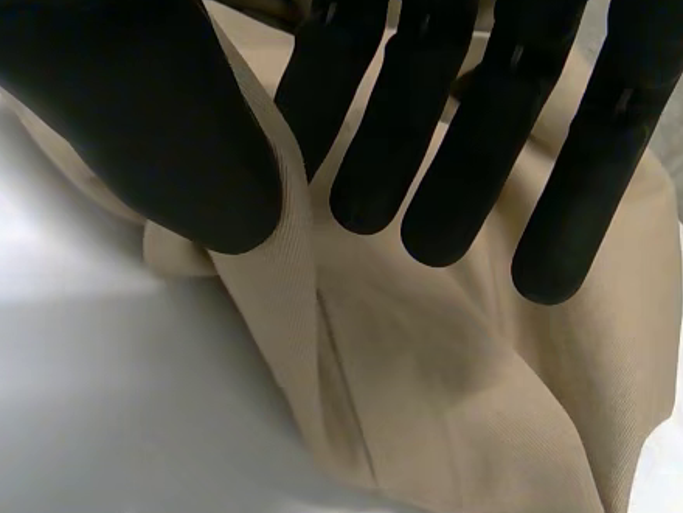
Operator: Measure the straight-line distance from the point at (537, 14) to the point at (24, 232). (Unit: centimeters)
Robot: 12.4
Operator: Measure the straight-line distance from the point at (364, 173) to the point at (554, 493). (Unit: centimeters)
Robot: 10.7
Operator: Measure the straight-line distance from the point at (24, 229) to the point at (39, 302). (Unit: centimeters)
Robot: 2.1
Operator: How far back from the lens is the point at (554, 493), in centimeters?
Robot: 16.9
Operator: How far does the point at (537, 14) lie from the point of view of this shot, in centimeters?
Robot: 11.9
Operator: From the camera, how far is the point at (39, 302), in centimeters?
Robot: 13.9
